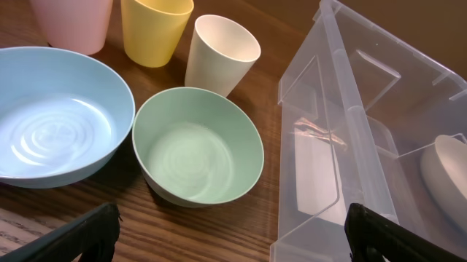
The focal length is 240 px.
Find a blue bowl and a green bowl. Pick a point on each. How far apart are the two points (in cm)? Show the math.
Blue bowl: pixel (67, 102), depth ≈ 21.8 cm
Green bowl: pixel (198, 145), depth ≈ 25.3 cm
Offset in the image plane ≈ 12.4 cm
Depth offset = 25.3 - 21.8 = 3.5 cm
Distance = √(offset in the image plane² + depth offset²) = √(12.4² + 3.5²) = 12.9 cm
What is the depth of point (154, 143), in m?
0.229
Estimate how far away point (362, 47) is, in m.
0.354
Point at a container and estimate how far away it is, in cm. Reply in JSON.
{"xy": [372, 98], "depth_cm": 41.4}
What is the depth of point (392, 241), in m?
0.068
